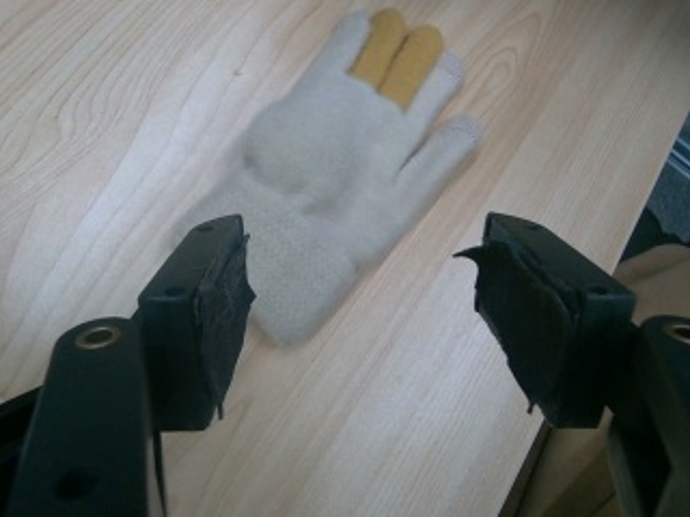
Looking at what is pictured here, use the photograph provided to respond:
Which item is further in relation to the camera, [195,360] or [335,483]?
[335,483]

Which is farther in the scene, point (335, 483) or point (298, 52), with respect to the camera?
point (298, 52)

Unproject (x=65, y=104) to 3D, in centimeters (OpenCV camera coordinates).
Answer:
(-14.1, -7.8, 23.0)

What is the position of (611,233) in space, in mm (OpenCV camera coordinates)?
(153, -14, 272)

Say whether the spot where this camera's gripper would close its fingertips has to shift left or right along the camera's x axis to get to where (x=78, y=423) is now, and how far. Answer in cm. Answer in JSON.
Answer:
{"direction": "left", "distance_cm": 3.4}

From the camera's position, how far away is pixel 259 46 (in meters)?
0.263

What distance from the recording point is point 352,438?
21.4cm

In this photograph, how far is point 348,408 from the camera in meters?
0.217

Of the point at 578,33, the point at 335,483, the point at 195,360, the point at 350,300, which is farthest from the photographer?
the point at 578,33

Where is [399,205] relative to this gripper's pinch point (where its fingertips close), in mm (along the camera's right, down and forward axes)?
(27, -23, 136)

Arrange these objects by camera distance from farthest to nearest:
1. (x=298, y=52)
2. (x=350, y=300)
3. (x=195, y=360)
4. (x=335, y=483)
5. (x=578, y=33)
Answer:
(x=578, y=33) → (x=298, y=52) → (x=350, y=300) → (x=335, y=483) → (x=195, y=360)

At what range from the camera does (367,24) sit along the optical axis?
0.267 metres

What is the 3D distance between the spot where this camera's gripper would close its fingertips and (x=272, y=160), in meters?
0.118

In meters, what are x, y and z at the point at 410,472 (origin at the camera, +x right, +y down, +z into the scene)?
(0.030, 0.099, 0.215)

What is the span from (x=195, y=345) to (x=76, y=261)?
0.546 ft

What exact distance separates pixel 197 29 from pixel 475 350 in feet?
0.755

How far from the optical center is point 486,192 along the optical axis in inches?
10.40

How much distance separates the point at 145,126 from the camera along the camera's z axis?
0.235 meters

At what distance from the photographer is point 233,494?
0.647 ft

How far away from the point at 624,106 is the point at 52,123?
33.3cm

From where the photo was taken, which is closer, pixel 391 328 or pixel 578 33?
pixel 391 328

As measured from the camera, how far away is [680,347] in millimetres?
69

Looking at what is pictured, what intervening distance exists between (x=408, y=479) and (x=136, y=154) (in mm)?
204

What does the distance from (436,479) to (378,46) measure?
8.91 inches

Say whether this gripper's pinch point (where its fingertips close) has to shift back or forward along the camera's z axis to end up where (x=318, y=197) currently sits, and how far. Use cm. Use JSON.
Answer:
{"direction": "forward", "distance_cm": 11.5}

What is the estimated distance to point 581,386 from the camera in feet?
0.261

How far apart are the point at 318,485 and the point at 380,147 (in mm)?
166
